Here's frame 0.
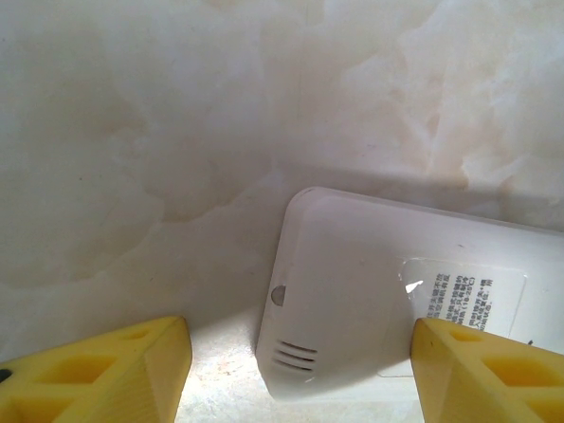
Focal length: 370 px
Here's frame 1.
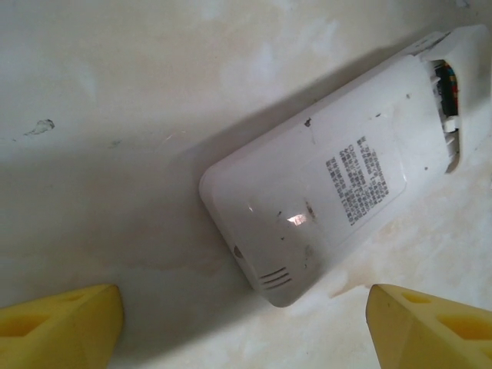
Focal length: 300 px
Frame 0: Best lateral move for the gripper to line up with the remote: right.
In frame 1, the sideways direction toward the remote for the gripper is right.
